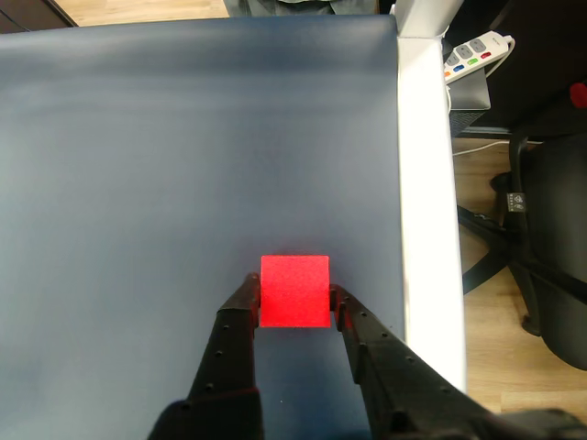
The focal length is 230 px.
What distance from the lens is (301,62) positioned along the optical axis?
0.635ft

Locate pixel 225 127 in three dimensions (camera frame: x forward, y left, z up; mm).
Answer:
(190, 52, 78)

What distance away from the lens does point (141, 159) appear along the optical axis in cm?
19.1

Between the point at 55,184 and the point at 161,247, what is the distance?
4.55 inches

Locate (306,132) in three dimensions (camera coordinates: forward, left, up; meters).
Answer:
(0.185, -0.016, 0.072)

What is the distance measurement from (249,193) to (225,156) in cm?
3.9

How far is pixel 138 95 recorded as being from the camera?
20.0 cm

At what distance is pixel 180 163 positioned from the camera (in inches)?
7.42

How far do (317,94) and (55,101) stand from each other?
0.794ft

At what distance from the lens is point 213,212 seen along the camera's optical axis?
18.1cm

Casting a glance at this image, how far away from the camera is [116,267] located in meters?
0.18

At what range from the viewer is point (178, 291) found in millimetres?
174

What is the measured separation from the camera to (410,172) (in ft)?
0.58

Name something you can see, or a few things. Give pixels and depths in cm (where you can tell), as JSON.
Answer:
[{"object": "red cube", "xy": [293, 290], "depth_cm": 12.5}, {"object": "power strip", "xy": [472, 50]}, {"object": "office chair", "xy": [550, 238]}]

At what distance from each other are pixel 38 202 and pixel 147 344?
0.16m
